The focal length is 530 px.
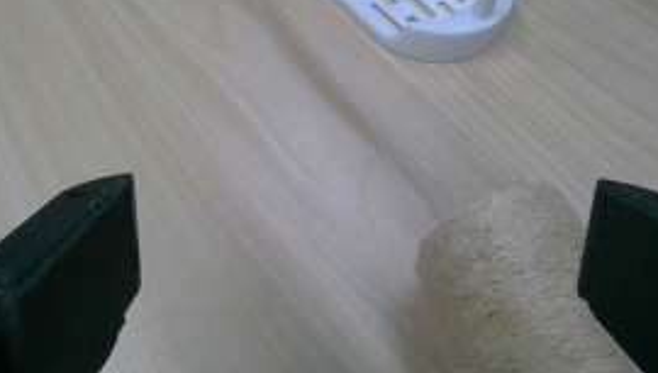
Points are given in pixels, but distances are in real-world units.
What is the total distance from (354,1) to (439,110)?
0.213 ft

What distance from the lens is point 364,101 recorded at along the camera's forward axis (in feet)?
0.687

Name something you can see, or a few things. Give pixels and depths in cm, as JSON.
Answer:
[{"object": "beige fibre roll", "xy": [534, 344], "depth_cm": 12.1}]

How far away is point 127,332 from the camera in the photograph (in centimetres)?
16.0

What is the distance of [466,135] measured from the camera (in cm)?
20.5

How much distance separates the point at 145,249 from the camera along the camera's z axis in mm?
173

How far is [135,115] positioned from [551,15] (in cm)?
18.8

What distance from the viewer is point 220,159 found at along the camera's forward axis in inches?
7.57

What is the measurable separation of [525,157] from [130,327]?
0.493 feet

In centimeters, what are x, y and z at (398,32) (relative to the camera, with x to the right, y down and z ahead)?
(2.8, -6.3, 21.7)

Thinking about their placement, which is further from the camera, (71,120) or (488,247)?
(71,120)

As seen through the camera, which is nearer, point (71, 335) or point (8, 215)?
point (71, 335)

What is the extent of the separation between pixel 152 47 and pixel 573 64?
0.586 ft

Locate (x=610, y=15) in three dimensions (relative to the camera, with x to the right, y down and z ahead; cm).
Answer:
(12.8, -7.8, 24.3)

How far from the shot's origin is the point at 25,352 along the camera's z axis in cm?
6.0

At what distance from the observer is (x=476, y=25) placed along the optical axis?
8.36 inches

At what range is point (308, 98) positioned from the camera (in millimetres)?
209

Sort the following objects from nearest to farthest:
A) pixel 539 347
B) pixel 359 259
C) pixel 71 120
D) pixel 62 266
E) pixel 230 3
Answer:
pixel 62 266 → pixel 539 347 → pixel 359 259 → pixel 71 120 → pixel 230 3
